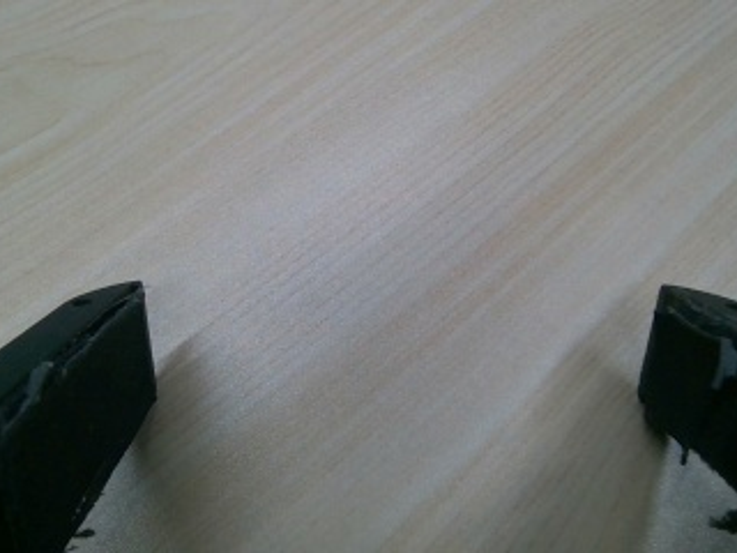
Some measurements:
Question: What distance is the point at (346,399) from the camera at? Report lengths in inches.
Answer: 4 inches

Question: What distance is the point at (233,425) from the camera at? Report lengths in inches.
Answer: 4 inches

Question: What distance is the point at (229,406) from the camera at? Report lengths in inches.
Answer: 4 inches

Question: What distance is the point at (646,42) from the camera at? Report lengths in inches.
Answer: 6 inches

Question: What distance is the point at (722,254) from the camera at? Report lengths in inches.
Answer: 5 inches

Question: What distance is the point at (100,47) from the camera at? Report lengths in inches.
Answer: 6 inches

